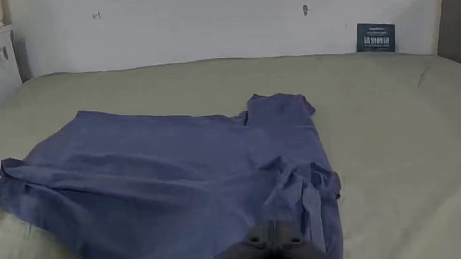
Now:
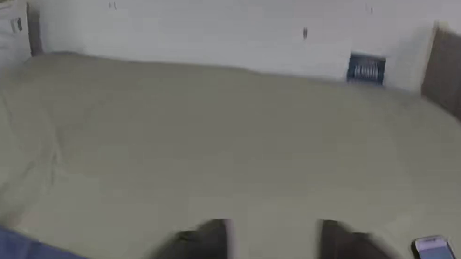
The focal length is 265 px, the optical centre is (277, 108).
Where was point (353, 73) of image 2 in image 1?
[362, 44]
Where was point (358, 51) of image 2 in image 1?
[365, 22]
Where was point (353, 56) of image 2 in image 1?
[360, 27]
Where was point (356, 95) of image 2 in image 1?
[374, 66]
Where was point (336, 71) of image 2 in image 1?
[345, 45]
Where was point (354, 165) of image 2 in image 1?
[395, 134]
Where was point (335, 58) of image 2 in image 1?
[340, 32]
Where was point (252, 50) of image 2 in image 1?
[251, 37]
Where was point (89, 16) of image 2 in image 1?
[75, 32]
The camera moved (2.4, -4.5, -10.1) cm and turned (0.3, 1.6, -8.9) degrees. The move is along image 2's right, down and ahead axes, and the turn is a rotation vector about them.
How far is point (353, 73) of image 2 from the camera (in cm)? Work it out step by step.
Match in image 1: (362, 44)
Lens distortion: small
Without the rotation = (362, 44) rotated by (-0.3, -1.6, 8.9) degrees = (362, 59)
Disparity in y = 59 - 73 = -14 px
Pixels from centre = 59 - 108 = -49 px
Depth = (focal length * move down - pixels from centre * move ahead) / disparity = (265 * (-4.5) - (-49) * (-10.1)) / (-14) = (-1192.5 - 494.9) / (-14) = -1687.4 / (-14) = 120.5 cm
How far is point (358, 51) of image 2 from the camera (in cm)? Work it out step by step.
Match in image 1: (365, 22)
Lens distortion: too large to triangulate
Depth ~ 118.1 cm
